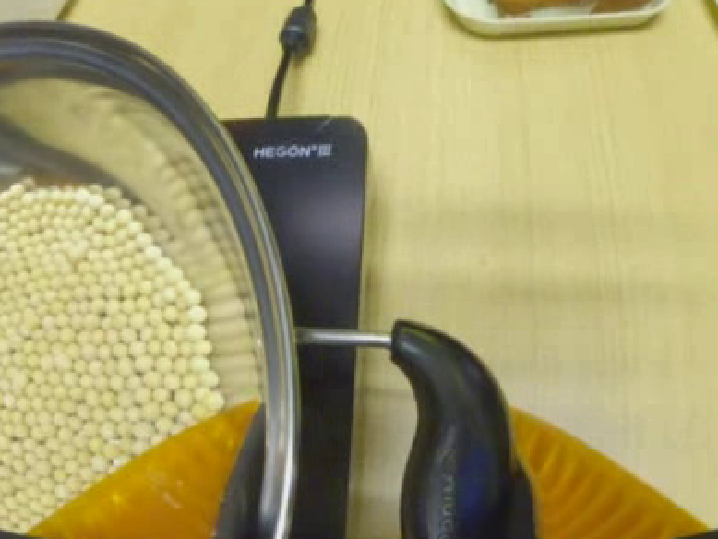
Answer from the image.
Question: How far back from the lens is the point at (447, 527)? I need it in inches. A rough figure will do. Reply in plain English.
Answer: The distance between the lens and the point at (447, 527) is 4in.

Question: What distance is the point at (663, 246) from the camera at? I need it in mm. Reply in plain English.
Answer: The camera sees the point at (663, 246) at a depth of 269mm.

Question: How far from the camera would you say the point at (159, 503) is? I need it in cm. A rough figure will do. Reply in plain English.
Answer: The point at (159, 503) appears at a camera distance of 10cm.

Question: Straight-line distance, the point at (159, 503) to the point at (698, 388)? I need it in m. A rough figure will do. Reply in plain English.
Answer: From the point at (159, 503) to the point at (698, 388) it is 0.24m.

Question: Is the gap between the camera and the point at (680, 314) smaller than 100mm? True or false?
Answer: false

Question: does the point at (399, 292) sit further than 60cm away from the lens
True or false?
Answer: false

